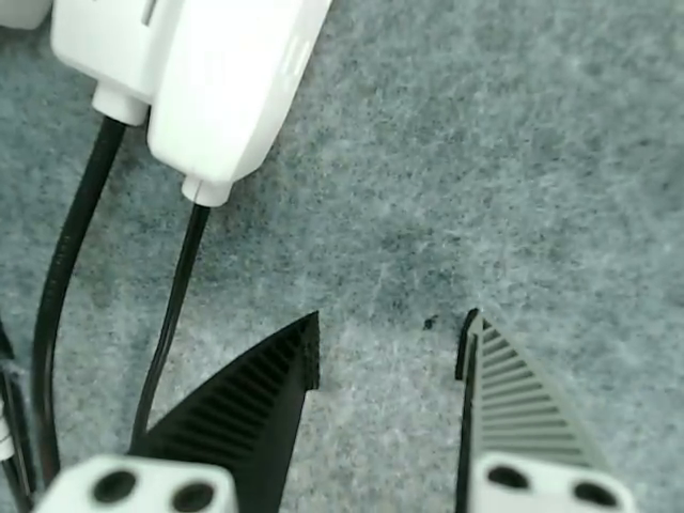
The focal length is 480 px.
Would you say point x=590, y=280 is behind point x=253, y=457, depth-wise, from the camera's view? -> yes
What's the z-distance of point x=627, y=425 from the camera? Report lengths in cm. Tell me briefly. -> The camera is 12.8 cm from point x=627, y=425.
I need to know: is point x=92, y=247 over 20 cm from the camera? -> no
What is the Euclidean distance between point x=253, y=457 and point x=590, y=280? Report lengths in cm. Tell me briefly. -> Around 8.8 cm, point to point.
